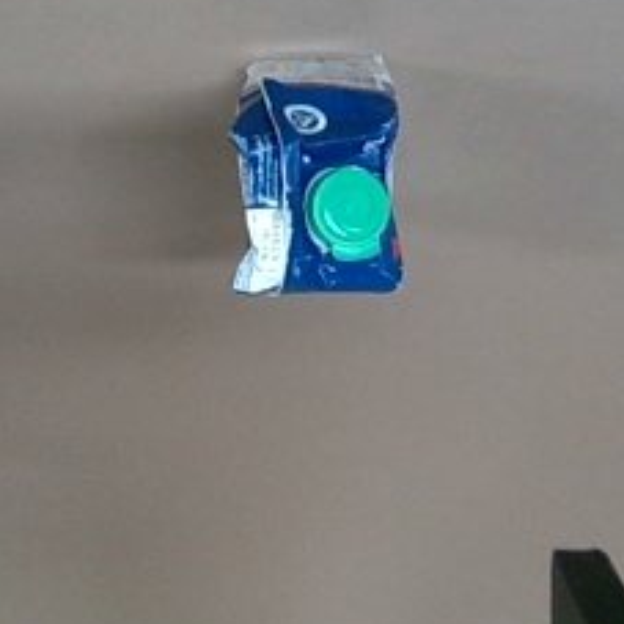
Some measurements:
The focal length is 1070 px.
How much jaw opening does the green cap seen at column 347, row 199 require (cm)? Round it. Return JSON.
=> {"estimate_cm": 3}
